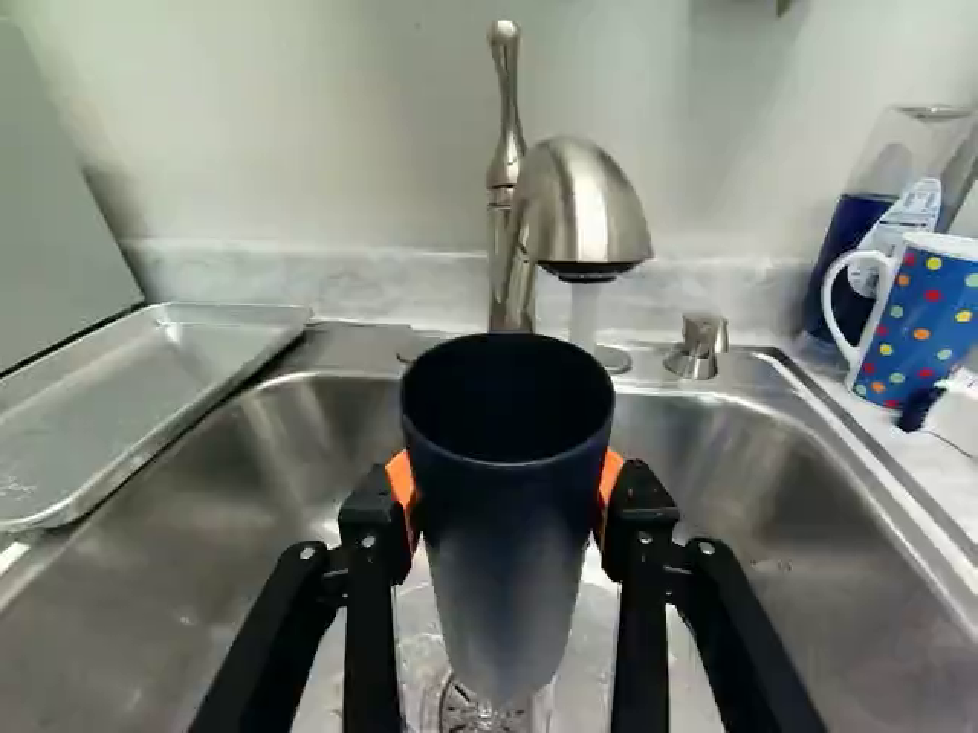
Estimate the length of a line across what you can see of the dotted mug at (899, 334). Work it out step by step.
Actual size: about 14.2 cm
Edge pixels: (899, 246), (899, 408)
Size in the image = 408 - 246 = 162 px
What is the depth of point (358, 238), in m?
0.464
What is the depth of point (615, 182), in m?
0.150
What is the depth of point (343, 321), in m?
0.490
